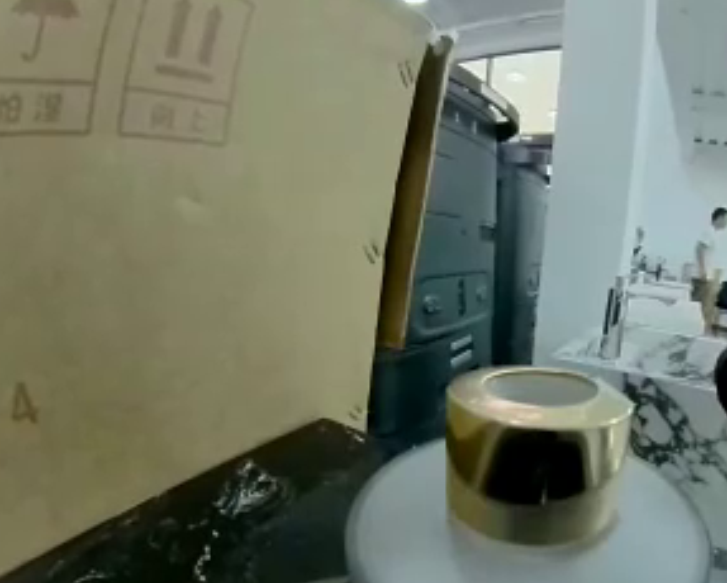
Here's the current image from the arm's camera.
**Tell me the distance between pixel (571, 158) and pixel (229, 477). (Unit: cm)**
Around 116.7 centimetres

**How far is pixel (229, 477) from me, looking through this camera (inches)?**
Around 8.4 inches

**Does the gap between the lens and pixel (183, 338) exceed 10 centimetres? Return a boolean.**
True

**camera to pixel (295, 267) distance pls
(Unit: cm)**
Around 24.5 centimetres

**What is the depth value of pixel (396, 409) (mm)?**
Around 834 millimetres

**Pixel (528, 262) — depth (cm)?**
Around 138.9 centimetres

